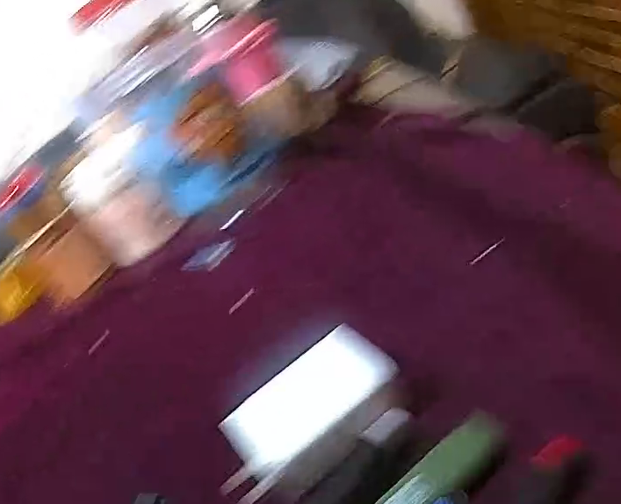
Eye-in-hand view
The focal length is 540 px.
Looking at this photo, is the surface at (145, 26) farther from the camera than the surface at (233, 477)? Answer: yes
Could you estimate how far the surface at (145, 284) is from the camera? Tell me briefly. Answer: I'd estimate 43.6 centimeters.
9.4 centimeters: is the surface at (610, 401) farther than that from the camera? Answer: yes
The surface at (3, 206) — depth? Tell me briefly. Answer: Estimated at 45.5 centimeters.
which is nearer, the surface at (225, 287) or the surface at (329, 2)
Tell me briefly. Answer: Should be the surface at (225, 287).
